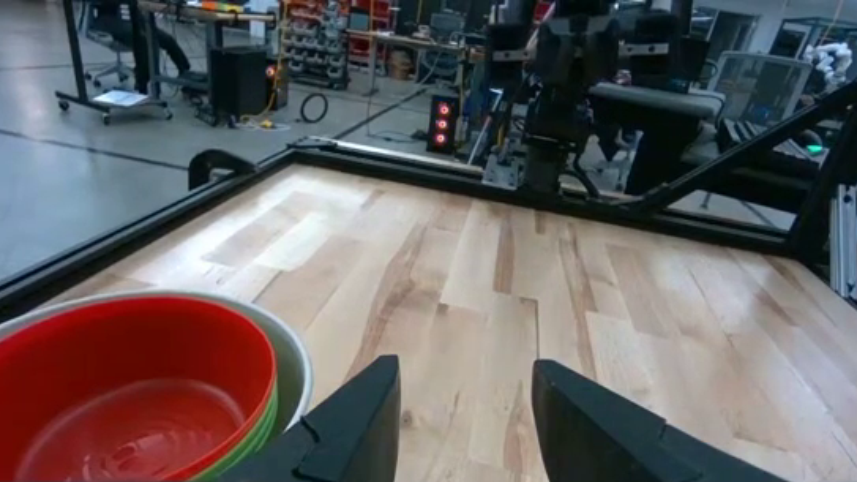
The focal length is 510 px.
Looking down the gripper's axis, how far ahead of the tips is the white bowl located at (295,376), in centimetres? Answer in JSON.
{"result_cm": 10.6}
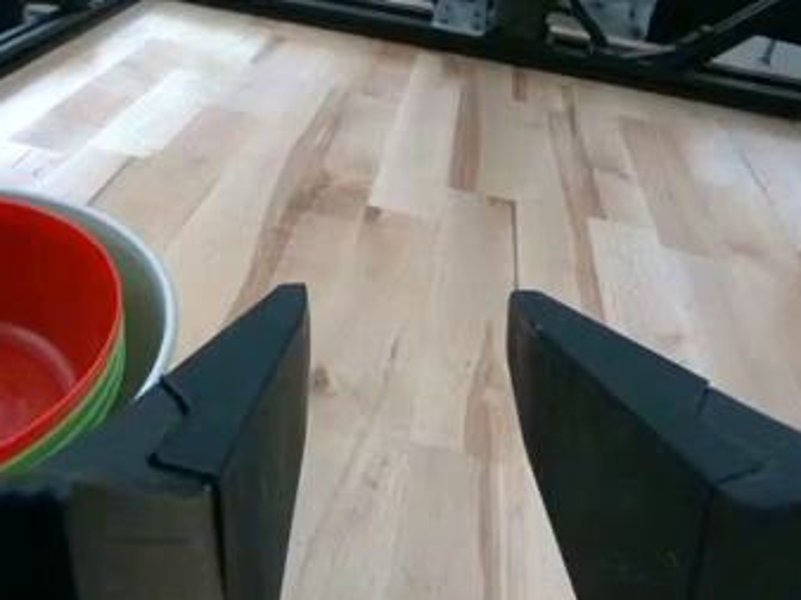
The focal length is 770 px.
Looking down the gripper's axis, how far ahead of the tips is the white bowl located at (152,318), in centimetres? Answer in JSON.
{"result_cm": 10.5}
